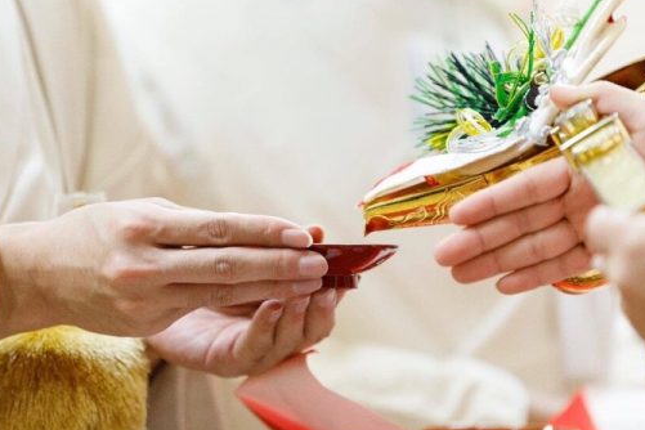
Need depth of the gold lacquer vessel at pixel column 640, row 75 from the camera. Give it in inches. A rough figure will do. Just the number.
47
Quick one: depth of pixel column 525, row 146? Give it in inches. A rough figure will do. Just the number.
45
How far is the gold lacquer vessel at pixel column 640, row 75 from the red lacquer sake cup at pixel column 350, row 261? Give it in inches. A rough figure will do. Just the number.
9
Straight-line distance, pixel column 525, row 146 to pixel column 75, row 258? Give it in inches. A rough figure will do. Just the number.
11
